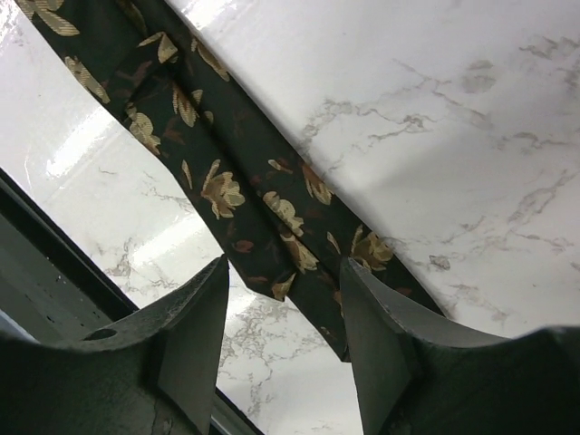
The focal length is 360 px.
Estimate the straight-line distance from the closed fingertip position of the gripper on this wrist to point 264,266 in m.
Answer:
0.062

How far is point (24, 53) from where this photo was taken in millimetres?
198

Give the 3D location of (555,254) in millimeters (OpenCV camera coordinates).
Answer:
(133, 18, 175)

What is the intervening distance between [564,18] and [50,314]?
1.355 ft

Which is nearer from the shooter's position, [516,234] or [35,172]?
[516,234]

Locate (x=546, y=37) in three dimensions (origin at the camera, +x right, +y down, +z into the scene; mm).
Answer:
(98, -69, 134)

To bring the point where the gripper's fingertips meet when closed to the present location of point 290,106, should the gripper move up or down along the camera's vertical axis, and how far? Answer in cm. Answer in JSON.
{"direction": "up", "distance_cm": 7.5}

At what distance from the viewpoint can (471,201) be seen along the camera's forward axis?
0.173 meters

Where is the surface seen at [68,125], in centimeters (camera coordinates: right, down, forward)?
(-13.5, -5.7, 21.5)

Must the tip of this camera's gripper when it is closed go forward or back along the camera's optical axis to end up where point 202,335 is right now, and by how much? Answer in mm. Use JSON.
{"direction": "back", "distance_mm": 47}

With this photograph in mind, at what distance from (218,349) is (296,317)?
0.421 feet

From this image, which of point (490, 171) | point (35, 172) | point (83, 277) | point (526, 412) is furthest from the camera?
point (83, 277)

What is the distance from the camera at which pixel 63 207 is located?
0.832 feet

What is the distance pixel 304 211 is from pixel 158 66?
0.331 ft

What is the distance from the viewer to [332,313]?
223 mm

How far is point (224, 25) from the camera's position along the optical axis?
162 mm

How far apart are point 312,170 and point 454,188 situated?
0.070m

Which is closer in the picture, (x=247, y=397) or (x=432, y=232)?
(x=432, y=232)

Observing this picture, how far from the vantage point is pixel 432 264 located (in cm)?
19.6

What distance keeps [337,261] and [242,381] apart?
0.168m

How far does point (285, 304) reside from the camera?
0.243m

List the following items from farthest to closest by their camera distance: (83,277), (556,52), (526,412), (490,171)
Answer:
(83,277)
(490,171)
(556,52)
(526,412)

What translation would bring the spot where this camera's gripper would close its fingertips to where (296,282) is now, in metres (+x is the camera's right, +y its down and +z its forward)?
(0.007, 0.019, 0.072)

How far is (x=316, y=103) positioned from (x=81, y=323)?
296 mm

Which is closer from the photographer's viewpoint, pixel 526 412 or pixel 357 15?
pixel 526 412

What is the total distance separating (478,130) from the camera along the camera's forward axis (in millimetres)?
156

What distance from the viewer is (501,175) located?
0.163 m
